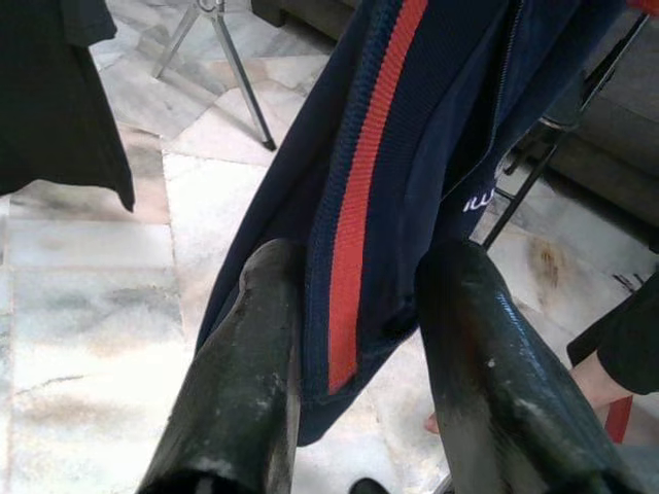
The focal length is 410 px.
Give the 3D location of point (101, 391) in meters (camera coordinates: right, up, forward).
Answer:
(-0.392, -0.241, 0.683)

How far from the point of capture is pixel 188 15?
96.9 centimetres

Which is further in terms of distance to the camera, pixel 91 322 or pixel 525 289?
pixel 525 289

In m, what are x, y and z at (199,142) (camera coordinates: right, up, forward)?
(-0.351, 0.273, 1.061)

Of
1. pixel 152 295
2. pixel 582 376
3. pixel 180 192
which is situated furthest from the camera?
pixel 180 192

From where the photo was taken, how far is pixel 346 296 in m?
0.083

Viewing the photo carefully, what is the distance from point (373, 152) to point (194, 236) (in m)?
0.886

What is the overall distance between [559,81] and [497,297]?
92 mm

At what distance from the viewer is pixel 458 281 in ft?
0.255

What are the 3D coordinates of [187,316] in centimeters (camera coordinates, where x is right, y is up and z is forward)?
(-28.5, -13.2, 79.5)

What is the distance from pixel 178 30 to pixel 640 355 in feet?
3.830

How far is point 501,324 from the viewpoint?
6.6 centimetres

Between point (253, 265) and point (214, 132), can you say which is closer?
point (253, 265)

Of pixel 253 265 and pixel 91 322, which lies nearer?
pixel 253 265

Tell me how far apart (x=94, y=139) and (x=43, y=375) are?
400 mm

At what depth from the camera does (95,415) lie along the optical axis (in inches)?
26.05

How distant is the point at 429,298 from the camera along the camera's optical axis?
0.285ft

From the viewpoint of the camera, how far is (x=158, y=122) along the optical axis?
1.066 metres

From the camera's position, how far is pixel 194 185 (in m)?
0.976

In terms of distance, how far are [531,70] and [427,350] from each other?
0.304ft

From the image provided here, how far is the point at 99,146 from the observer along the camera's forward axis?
68.4cm

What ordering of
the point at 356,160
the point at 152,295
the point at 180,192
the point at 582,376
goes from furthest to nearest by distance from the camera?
1. the point at 180,192
2. the point at 152,295
3. the point at 582,376
4. the point at 356,160

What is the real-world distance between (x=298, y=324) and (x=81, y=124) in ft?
2.384
